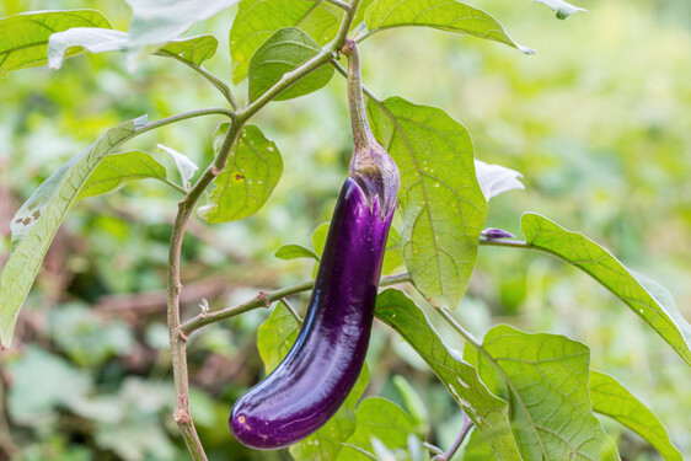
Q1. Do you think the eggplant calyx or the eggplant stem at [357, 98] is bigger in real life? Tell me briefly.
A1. The eggplant calyx is bigger.

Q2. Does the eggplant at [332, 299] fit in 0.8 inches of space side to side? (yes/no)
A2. no

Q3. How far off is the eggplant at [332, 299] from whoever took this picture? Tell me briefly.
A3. About 22.5 inches.

